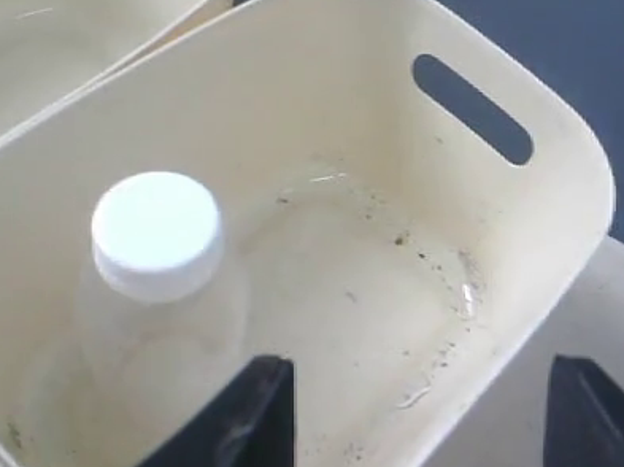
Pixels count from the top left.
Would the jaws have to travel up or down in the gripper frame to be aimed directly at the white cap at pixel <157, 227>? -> down
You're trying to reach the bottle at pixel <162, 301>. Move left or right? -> left
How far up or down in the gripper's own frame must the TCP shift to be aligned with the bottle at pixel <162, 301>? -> down 50mm
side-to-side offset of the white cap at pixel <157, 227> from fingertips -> left 86mm
